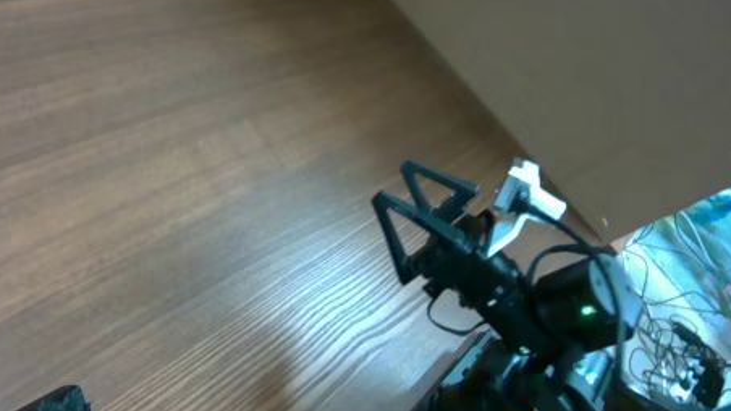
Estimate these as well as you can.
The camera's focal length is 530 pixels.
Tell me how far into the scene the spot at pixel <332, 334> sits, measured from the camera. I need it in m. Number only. 0.640
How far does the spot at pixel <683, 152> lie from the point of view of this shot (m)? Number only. 0.845
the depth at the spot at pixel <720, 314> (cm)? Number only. 258.3
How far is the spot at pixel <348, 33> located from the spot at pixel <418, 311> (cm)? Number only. 51.8
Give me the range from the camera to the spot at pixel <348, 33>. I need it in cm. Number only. 94.7
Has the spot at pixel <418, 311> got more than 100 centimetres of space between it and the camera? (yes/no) no
